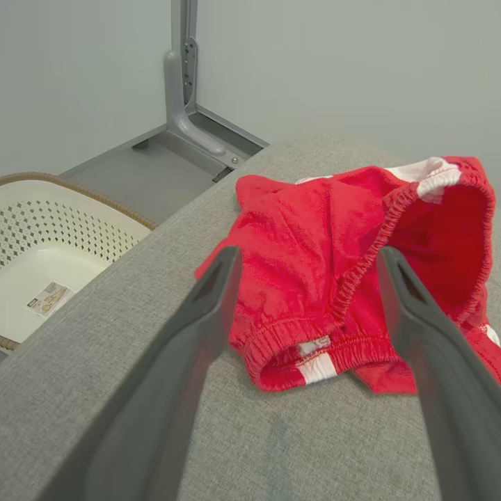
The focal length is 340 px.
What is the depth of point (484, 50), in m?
0.56
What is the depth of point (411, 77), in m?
0.64
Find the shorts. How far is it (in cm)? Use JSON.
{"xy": [362, 272], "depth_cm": 19.6}
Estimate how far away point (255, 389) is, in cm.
20.1
